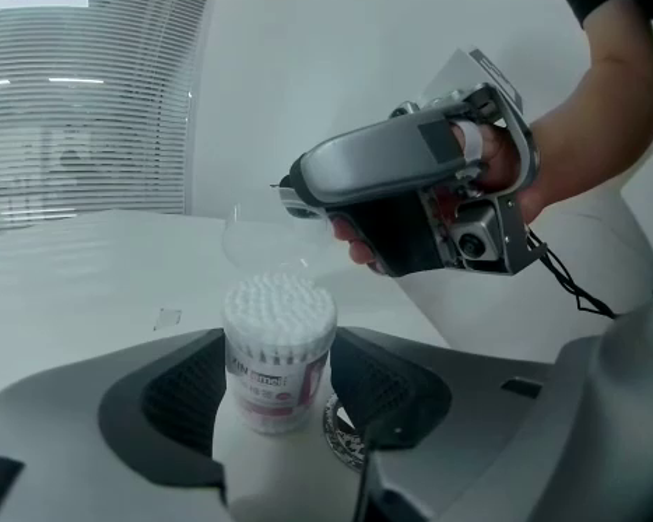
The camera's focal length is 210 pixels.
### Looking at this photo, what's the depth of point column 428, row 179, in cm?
Estimated at 8cm.

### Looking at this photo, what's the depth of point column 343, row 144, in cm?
Estimated at 8cm.

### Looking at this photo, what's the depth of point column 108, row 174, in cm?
Estimated at 47cm.

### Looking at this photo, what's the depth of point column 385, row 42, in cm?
Estimated at 42cm.

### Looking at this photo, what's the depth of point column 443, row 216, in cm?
Estimated at 14cm.

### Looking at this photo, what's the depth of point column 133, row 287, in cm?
Estimated at 19cm.

